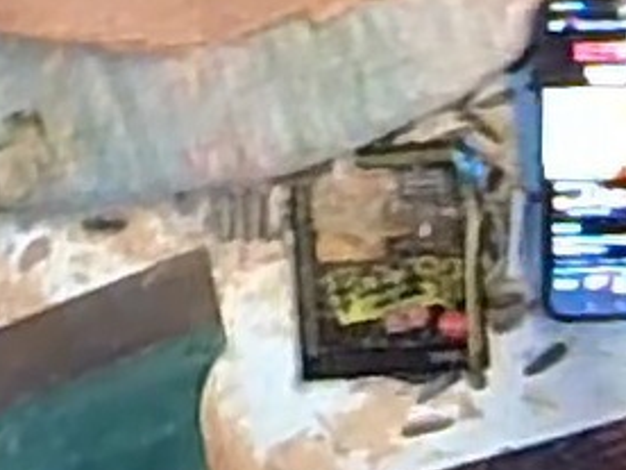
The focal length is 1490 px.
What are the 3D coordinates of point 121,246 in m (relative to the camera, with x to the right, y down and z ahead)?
(-0.095, 0.006, 0.742)

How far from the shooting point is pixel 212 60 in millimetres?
733

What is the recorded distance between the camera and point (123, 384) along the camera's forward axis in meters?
0.72

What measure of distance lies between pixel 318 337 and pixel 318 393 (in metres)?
0.03

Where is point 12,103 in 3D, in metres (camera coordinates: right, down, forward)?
(-0.147, -0.064, 0.730)

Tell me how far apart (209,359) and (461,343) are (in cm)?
12.3

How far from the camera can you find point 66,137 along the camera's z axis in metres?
0.73

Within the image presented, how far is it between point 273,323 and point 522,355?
0.12 metres

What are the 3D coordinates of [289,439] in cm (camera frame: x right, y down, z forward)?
(-1.2, 10.0, 72.7)

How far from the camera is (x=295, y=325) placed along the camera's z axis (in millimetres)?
735

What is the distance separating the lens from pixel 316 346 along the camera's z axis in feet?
2.41

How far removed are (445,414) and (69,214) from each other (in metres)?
0.21

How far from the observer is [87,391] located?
72.5 cm

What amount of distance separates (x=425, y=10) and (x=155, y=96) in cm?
13.8

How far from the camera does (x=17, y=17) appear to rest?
0.73 m

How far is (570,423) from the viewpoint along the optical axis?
0.74 meters

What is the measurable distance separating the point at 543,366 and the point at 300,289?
12.5 cm

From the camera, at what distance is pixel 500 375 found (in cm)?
73.2
